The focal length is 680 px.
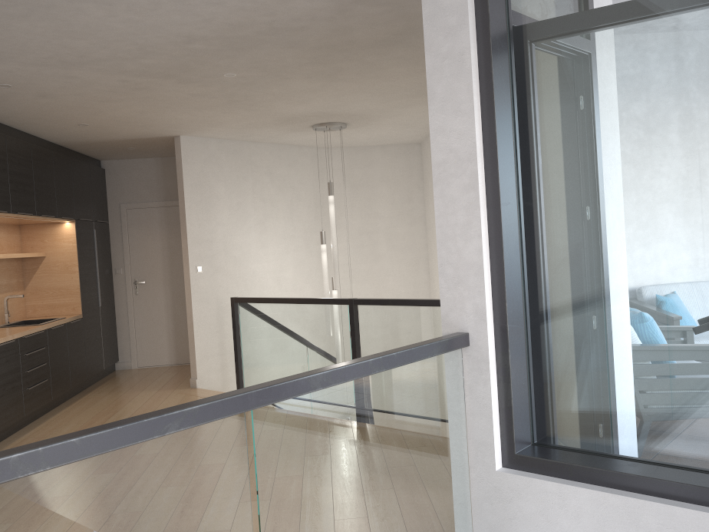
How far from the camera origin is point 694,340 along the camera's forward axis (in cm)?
214

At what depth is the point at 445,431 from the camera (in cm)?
242

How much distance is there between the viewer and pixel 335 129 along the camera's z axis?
23.8 feet

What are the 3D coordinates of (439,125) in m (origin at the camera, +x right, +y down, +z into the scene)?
(0.32, -0.52, 2.53)

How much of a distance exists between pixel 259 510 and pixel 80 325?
6401 millimetres

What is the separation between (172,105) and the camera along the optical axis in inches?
226

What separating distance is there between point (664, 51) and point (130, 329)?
7.89 metres

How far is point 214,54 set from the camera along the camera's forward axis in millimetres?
4320

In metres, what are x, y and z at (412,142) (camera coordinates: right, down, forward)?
(0.76, -1.61, 8.85)

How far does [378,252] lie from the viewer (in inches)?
354

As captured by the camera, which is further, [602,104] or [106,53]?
[106,53]

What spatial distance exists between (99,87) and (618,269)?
408cm

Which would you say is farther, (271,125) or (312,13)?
(271,125)

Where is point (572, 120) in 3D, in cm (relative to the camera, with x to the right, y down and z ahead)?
(76, -51, 236)

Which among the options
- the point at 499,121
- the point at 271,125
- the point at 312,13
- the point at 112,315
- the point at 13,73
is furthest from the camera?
the point at 112,315

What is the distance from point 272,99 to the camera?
5.73 meters

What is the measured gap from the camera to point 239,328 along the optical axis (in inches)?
257

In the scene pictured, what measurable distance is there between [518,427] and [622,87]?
1.24 meters

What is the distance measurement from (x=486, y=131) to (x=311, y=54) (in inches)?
91.5

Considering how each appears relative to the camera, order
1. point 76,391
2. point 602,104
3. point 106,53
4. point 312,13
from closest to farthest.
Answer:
point 602,104
point 312,13
point 106,53
point 76,391

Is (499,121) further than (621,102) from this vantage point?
Yes

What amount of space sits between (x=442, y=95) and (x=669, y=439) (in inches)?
56.0

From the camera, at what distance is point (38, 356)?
21.0ft
